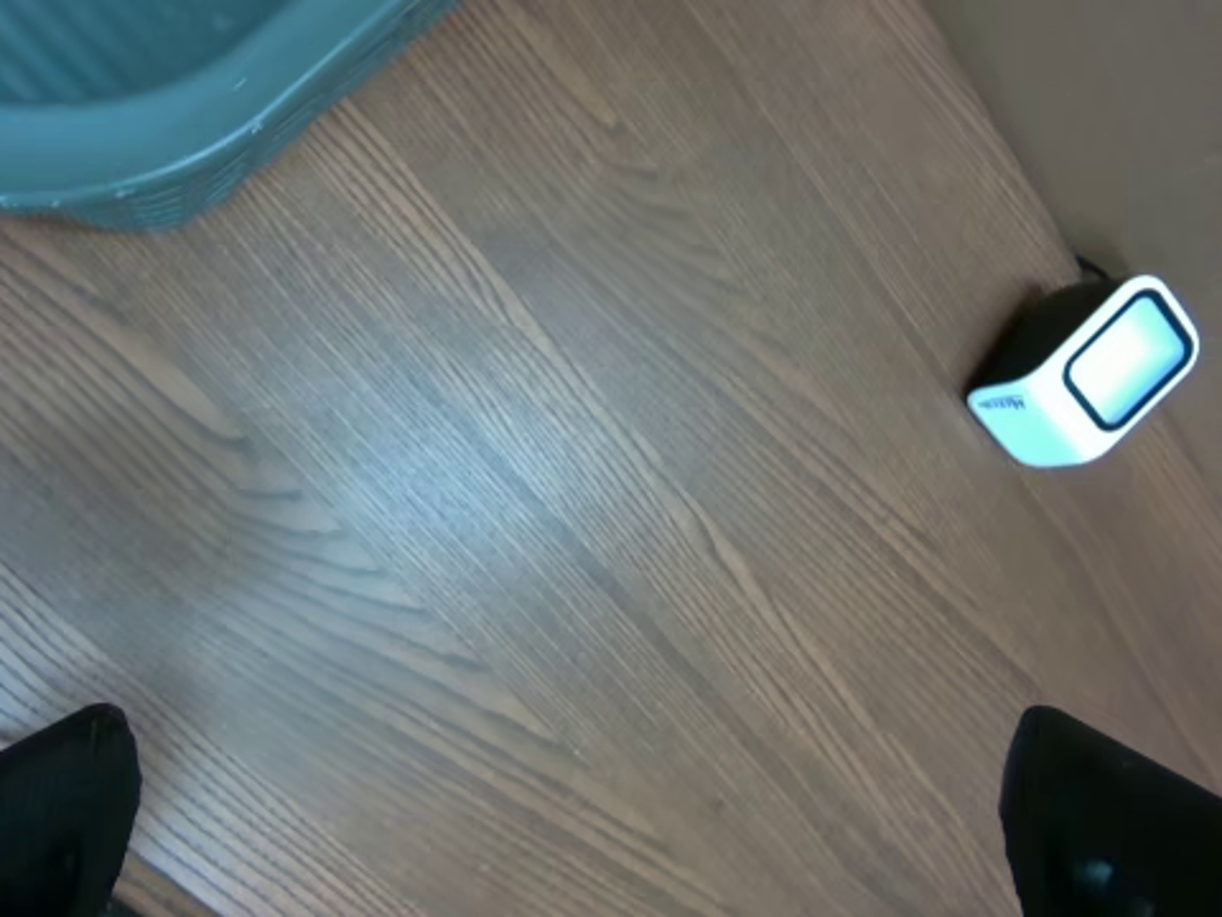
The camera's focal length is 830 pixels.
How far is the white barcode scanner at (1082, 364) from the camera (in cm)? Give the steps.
Real size ≈ 10.6 cm
Opposite edges: (1029, 308), (1136, 421)
Size in the image = √((1136 − 1029)² + (421 − 308)²) = 156 px
Distance from the camera = focal length × real size ÷ size in the image = 830 × 10.6 ÷ 156 = 56.4 cm
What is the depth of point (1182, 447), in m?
0.698
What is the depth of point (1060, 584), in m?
0.648
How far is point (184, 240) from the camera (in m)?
0.409
